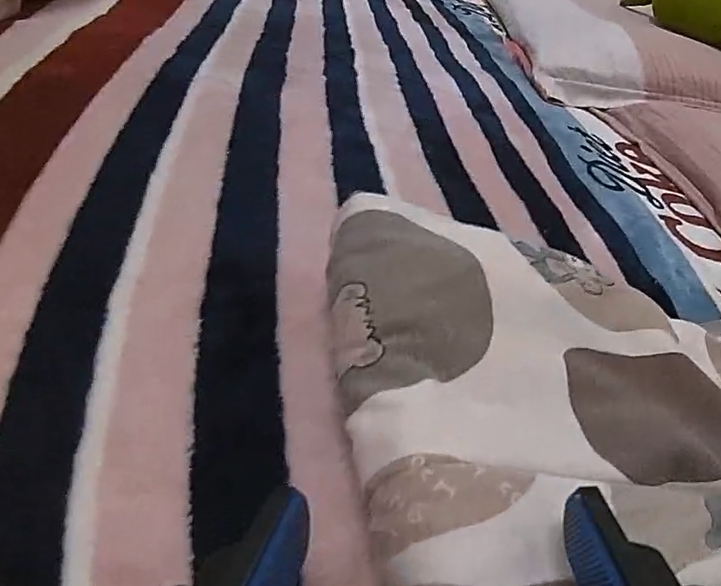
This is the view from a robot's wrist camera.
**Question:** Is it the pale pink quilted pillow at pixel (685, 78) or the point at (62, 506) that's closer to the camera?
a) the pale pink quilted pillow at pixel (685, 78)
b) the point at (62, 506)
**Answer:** b

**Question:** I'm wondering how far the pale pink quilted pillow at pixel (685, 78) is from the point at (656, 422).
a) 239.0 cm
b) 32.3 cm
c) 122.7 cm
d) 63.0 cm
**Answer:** d

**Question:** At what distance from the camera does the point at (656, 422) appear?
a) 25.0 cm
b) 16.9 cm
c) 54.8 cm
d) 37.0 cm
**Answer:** b

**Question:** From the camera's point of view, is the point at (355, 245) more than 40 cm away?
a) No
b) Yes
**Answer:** a

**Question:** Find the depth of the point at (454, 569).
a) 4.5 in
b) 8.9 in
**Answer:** a

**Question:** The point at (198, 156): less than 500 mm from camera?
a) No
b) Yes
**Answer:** b

